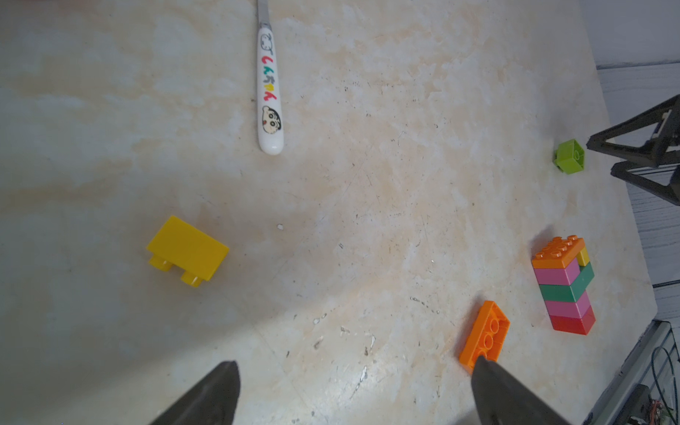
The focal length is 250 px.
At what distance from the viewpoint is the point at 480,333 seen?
0.208 m

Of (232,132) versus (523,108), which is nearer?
(232,132)

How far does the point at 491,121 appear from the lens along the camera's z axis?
293 mm

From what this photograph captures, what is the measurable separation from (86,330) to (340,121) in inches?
7.36

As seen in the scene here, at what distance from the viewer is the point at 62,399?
0.362ft

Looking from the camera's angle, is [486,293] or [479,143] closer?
[486,293]

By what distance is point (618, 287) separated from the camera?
14.97 inches

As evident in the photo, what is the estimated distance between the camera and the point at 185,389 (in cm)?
12.8

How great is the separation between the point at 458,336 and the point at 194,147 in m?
0.245

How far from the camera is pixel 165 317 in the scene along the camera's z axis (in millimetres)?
131

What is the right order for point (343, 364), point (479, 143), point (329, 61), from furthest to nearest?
point (479, 143)
point (329, 61)
point (343, 364)

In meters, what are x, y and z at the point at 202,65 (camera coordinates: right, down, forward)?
(-0.084, -0.084, 0.163)

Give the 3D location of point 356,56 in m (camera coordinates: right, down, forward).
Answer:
(0.015, -0.123, 0.219)

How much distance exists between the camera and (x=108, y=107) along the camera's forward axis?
0.139m

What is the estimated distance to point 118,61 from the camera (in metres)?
0.144

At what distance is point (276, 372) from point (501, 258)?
245 millimetres

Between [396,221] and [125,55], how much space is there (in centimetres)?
19.6

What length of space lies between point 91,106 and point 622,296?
0.668m

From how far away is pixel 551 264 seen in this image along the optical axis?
265 millimetres

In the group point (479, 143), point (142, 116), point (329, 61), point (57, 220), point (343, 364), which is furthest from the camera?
point (479, 143)

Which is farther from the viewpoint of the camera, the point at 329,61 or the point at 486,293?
the point at 486,293

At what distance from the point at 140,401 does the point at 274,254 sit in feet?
0.301

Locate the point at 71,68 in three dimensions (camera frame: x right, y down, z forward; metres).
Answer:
(-0.134, -0.067, 0.136)
